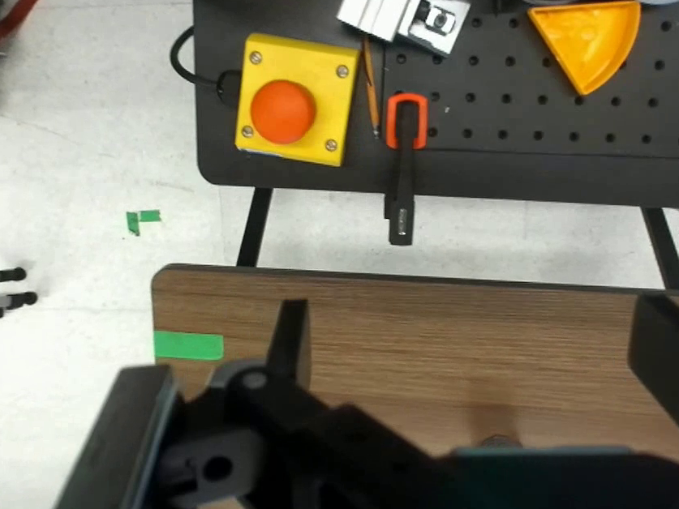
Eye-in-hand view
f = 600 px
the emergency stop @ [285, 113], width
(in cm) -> 7.3 centimetres
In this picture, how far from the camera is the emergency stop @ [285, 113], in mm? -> 353 millimetres
